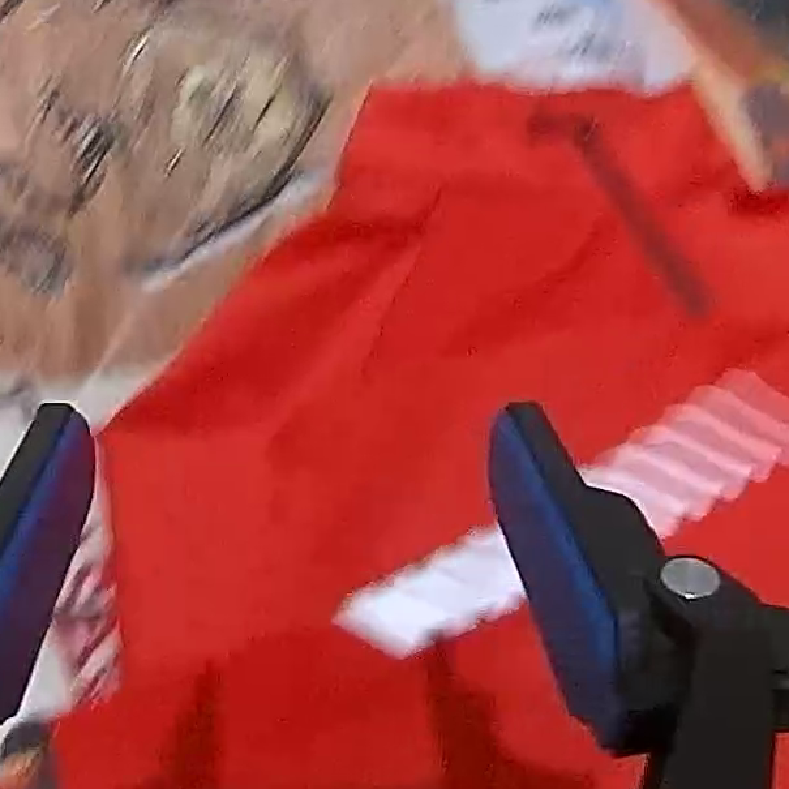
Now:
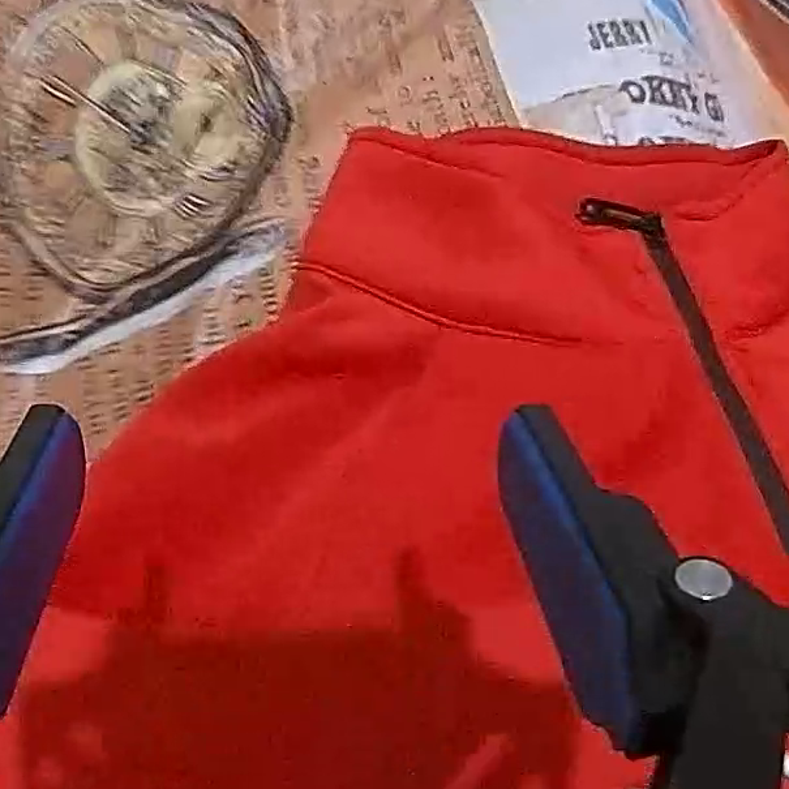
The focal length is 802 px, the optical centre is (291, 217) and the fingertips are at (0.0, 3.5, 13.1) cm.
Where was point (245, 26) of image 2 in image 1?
[289, 38]
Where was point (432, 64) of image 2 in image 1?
[425, 55]
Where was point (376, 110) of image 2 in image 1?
[385, 78]
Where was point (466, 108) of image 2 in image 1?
[448, 77]
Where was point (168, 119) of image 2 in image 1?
[239, 103]
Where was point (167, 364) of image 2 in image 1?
[251, 261]
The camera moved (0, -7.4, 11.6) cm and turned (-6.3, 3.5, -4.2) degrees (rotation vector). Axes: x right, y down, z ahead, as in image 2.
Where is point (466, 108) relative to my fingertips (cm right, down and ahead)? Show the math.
In image 1: (448, 77)
Lens distortion: small
With the camera's turn undone = (448, 77) rotated by (6.3, -3.5, 4.2) degrees = (414, -4)
Disparity in y = -4 - 108 = -112 px
Pixels from centre = -4 - 217 = -221 px
Depth = (focal length · move down - pixels from centre · move ahead) / disparity = (802 · (-7.4) - (-221) · 11.6) / (-112) = (-5934.8 - (-2563.6)) / (-112) = -3371.2 / (-112) = 30.1 cm
Right of the camera ≈ 6.7 cm
Down from the camera ≈ -4.2 cm
From the fingertips = (right, down, depth) - fingertips = (6.7, -4.2, 30.1) - (0.0, 3.5, 13.1) = (6.7, -7.7, 17.0) cm
Between the fingers? no
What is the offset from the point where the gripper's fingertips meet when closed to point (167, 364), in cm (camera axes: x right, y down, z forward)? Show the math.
In image 1: (251, 261)
Lens distortion: small
With the camera's turn undone = (251, 261) rotated by (6.3, -3.5, 4.2) degrees = (202, 168)
Disparity in y = 168 - 364 = -196 px
Pixels from centre = 168 - 217 = -49 px
Depth = (focal length · move down - pixels from centre · move ahead) / disparity = (802 · (-7.4) - (-49) · 11.6) / (-196) = (-5934.8 - (-568.4)) / (-196) = -5366.4 / (-196) = 27.4 cm
Right of the camera = (x - centre x) · depth / focal length = (167 - 291) · 27.4 / 802 = -4.2 cm
Down from the camera = (y - centre y) · depth / focal length = (364 - 217) · 27.4 / 802 = 5.0 cm
From the fingertips = (right, down, depth) - fingertips = (-4.2, 5.0, 27.4) - (0.0, 3.5, 13.1) = (-4.2, 1.5, 14.3) cm
Between the fingers? no
